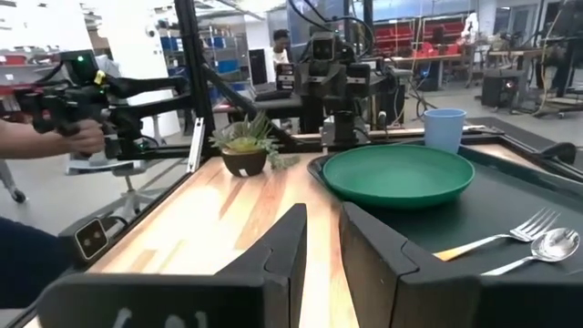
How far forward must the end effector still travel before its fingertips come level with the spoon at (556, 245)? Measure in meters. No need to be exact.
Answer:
Approximately 0.20m.
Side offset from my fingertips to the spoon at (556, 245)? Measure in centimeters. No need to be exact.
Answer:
31cm to the right.
